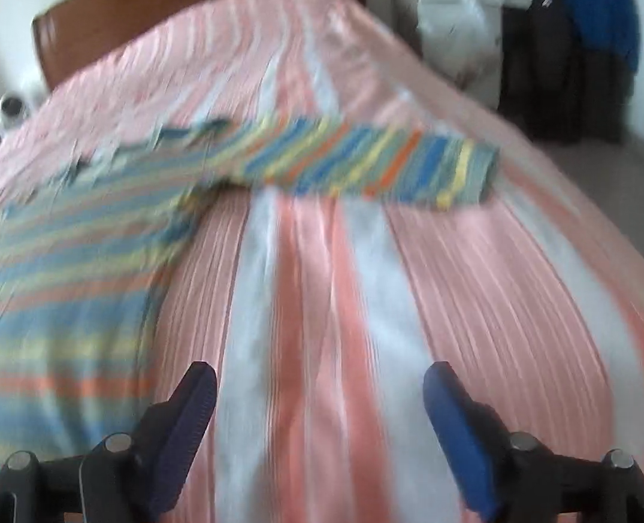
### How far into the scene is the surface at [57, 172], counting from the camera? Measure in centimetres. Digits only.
50.2

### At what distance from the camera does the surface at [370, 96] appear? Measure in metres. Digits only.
0.452

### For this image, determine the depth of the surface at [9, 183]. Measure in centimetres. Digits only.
55.3

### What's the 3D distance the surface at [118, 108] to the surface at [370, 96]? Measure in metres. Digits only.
0.690

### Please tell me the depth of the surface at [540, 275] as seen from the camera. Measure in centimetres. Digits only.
17.9

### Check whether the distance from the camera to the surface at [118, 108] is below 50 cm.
No.

